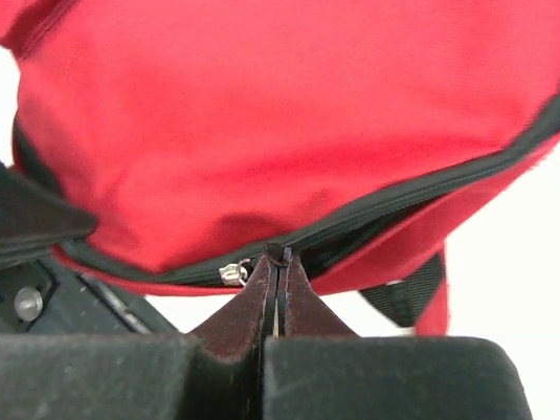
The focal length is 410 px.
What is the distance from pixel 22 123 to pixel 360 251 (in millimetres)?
199

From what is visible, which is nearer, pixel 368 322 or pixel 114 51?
pixel 114 51

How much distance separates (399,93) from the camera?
161 millimetres

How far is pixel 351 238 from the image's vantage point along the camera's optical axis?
0.571ft

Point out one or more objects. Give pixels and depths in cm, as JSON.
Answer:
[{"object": "silver slider", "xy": [234, 269], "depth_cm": 17.7}]

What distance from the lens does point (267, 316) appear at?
9.1 centimetres

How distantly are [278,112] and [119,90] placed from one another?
8.0 cm

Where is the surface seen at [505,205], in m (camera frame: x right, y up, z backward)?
(0.140, 0.003, -0.248)

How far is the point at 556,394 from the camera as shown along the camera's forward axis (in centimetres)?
24.0

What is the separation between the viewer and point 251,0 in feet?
0.584

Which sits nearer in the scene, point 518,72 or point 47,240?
point 518,72

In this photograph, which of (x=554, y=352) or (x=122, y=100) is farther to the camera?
(x=554, y=352)

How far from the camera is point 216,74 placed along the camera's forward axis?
18.1cm

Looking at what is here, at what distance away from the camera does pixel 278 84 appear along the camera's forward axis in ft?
0.574

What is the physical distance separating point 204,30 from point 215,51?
0.011m

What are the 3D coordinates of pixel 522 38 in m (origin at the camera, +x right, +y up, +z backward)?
(0.089, 0.063, -0.144)

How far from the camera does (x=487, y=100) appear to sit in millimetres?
149

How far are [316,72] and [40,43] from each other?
0.480ft
